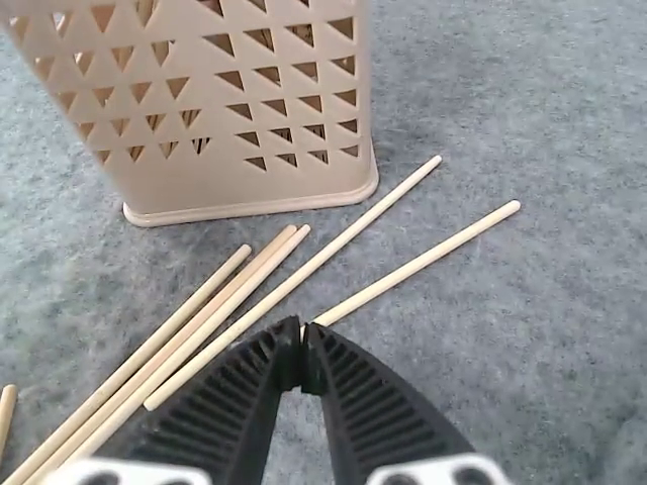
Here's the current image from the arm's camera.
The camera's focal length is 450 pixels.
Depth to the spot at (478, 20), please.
35.6 cm
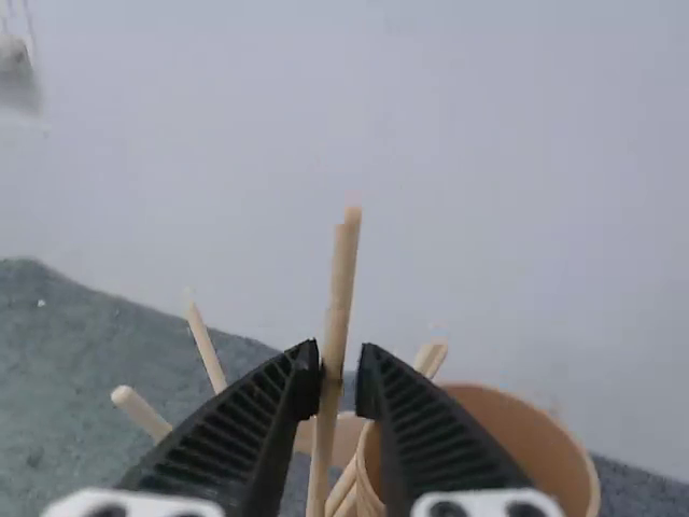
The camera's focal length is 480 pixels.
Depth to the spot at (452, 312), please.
39.9 cm
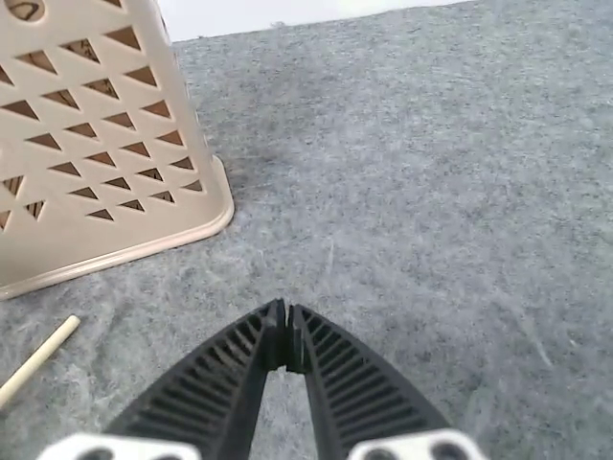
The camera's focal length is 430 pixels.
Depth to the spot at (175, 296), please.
21.1 cm
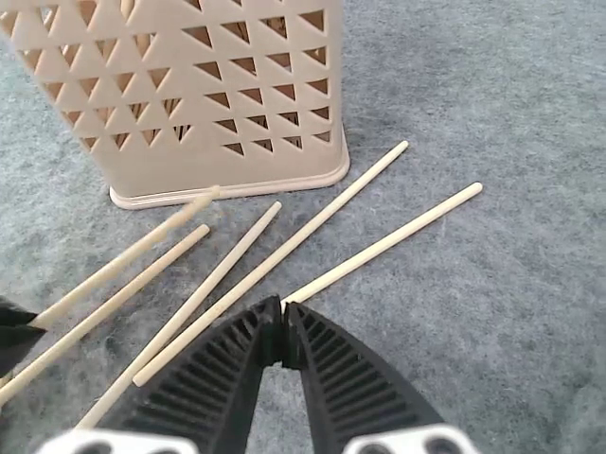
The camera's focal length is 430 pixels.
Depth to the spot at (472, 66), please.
31.0 cm
